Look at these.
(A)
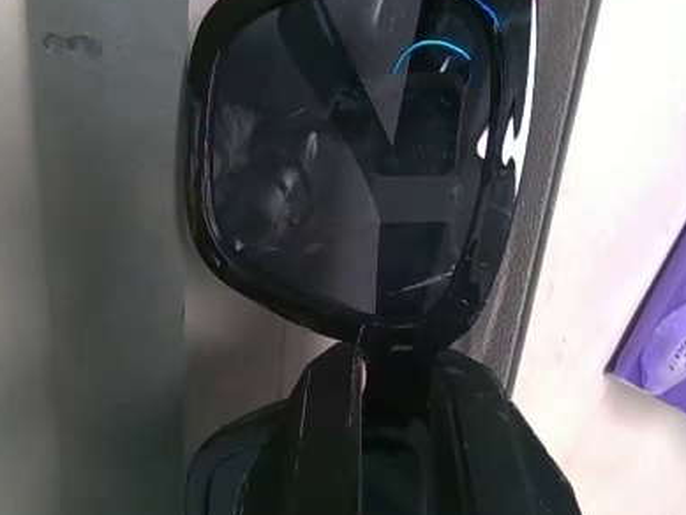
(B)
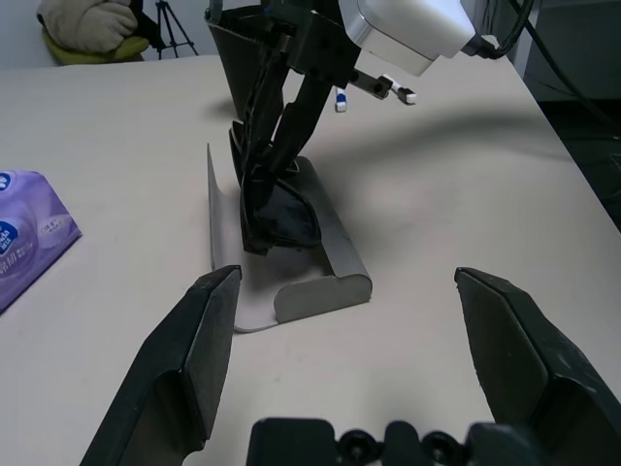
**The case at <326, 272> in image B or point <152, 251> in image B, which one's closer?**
The case at <326, 272> in image B is nearer.

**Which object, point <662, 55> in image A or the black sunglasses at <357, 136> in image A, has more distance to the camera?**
It's point <662, 55> in image A.

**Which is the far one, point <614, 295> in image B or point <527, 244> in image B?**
Point <527, 244> in image B is more distant.

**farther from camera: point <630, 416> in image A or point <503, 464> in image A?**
Point <630, 416> in image A is deeper.

